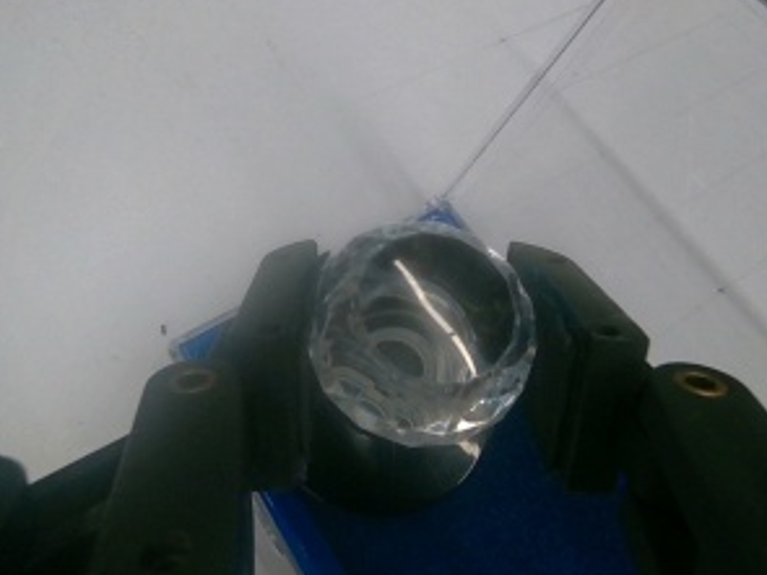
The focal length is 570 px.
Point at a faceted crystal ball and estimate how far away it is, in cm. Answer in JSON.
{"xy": [422, 339], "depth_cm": 8.9}
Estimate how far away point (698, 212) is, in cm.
19.6
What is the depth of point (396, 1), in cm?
22.1
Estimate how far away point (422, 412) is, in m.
0.085
